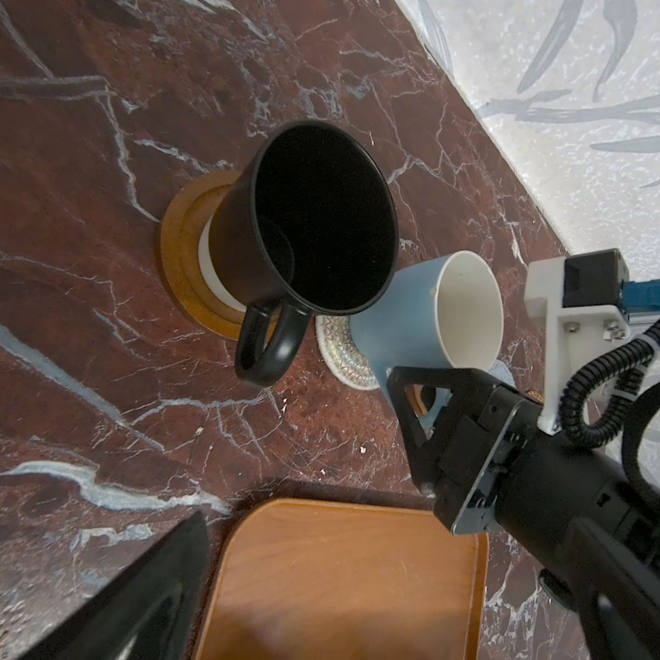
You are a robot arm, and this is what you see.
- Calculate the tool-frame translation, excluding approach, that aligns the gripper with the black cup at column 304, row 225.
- left 52 mm; up 33 mm
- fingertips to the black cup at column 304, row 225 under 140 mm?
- no
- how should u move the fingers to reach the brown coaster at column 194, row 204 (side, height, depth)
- left 117 mm; up 48 mm; forward 181 mm
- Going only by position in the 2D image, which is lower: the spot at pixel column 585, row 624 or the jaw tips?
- the spot at pixel column 585, row 624
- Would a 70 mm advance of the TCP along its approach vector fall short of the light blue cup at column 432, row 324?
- yes
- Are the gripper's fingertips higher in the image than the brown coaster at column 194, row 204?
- no
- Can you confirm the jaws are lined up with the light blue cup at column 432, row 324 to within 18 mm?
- no
